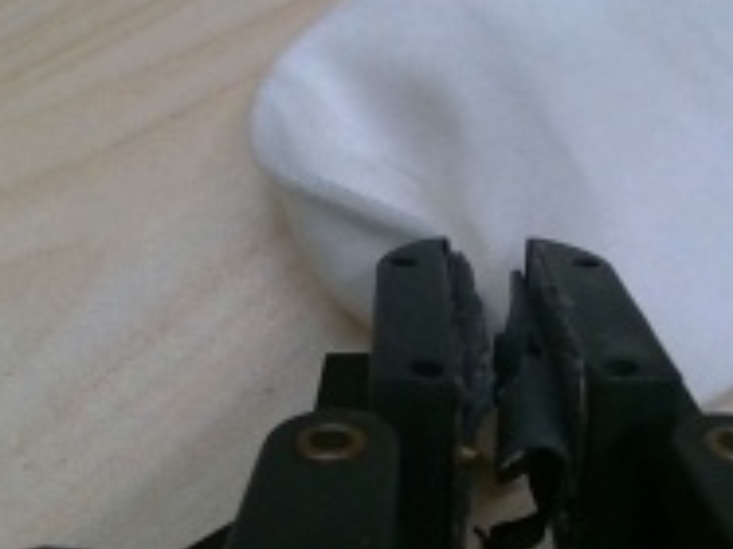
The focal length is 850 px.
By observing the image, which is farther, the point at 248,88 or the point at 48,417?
the point at 248,88

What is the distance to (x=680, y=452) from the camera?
0.066m

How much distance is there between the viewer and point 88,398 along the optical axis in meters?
0.119

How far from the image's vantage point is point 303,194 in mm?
110

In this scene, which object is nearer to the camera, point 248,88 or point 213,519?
point 213,519

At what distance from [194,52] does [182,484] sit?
70mm

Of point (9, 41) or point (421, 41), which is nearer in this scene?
point (421, 41)

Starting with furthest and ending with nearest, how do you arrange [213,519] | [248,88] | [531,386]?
1. [248,88]
2. [213,519]
3. [531,386]

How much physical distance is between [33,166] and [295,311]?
48 millimetres

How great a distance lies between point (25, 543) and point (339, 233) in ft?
0.187

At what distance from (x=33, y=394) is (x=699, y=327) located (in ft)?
0.310

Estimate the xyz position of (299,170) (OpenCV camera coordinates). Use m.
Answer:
(-0.008, -0.014, 0.112)

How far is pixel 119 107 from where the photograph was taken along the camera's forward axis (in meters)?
0.137

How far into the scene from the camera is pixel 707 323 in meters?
0.121

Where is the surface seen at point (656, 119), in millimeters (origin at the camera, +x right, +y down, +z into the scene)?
(47, -25, 134)

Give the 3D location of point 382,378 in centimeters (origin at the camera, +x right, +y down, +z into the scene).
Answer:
(0.1, 0.9, 7.5)

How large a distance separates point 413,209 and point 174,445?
4.6 centimetres

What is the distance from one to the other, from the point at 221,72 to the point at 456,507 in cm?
9.0

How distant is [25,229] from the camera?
0.424ft

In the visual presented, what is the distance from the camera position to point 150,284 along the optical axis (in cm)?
12.5

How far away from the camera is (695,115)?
0.134 m

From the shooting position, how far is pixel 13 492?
0.114 m

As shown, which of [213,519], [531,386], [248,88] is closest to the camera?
[531,386]
